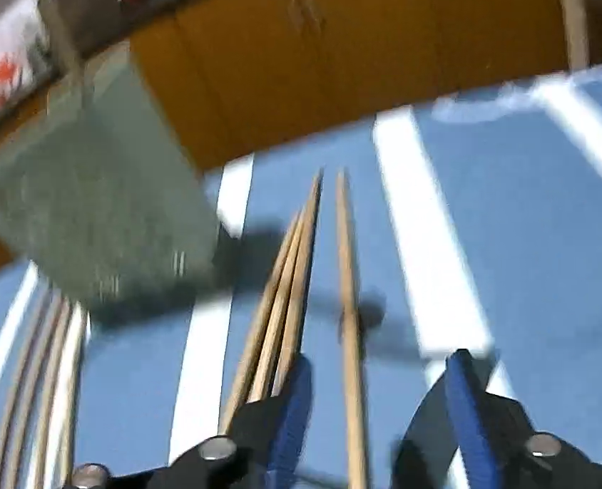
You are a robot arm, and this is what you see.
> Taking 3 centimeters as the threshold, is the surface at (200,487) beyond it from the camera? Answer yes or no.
yes
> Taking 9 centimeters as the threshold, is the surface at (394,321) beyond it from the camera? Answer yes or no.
yes
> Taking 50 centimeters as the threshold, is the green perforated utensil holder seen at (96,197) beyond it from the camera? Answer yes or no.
no
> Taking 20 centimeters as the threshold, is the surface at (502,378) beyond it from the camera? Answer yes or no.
no
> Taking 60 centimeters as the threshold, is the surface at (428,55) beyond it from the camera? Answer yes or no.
yes
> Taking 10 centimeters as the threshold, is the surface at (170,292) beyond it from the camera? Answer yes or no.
yes
